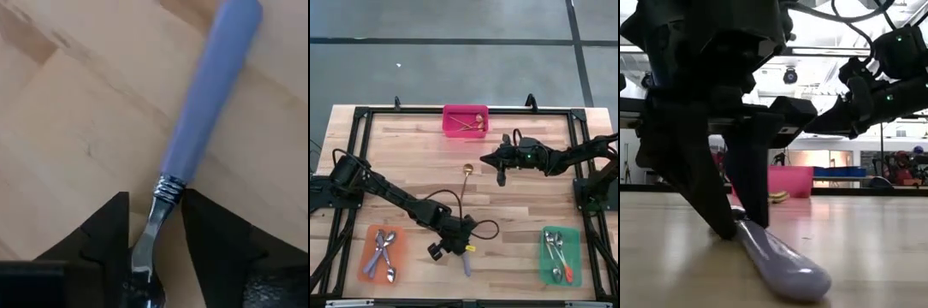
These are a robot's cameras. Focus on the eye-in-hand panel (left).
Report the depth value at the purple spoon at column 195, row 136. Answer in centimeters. 9.1 cm
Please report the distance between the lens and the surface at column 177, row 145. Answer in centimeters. 9.0 cm
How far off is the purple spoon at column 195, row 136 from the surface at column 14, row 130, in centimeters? 6.6 cm
